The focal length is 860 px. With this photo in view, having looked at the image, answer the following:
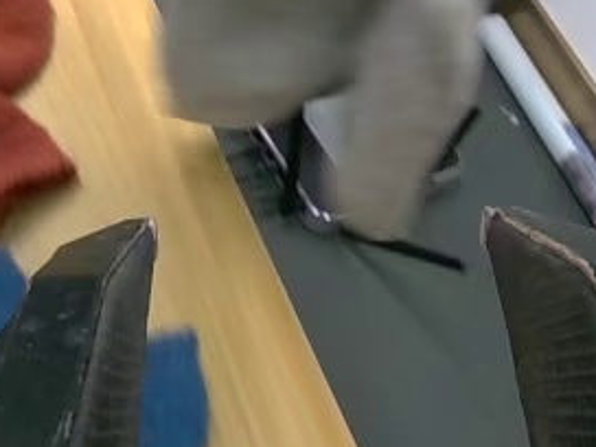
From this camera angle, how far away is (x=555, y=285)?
0.086 meters

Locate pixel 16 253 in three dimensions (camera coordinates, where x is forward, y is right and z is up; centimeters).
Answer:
(27.7, -9.2, -1.0)

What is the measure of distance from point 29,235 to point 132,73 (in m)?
0.082

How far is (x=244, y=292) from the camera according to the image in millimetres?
286

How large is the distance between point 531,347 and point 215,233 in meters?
0.210

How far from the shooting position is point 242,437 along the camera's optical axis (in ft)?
0.856

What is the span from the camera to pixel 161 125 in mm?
318

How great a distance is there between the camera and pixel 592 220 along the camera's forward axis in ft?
3.908

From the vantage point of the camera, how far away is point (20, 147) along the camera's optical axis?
0.959 ft

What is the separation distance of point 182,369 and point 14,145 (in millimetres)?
101

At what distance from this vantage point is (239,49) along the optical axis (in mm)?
244

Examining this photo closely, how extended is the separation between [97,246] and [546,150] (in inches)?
48.29

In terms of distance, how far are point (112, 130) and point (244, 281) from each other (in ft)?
0.254

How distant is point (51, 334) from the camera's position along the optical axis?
0.072 meters

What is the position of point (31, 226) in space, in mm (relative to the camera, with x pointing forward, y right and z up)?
(283, -90, -1)

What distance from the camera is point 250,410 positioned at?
0.266m

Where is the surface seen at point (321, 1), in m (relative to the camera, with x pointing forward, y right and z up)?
(0.230, 0.006, 0.061)

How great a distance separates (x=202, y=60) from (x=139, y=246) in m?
0.164
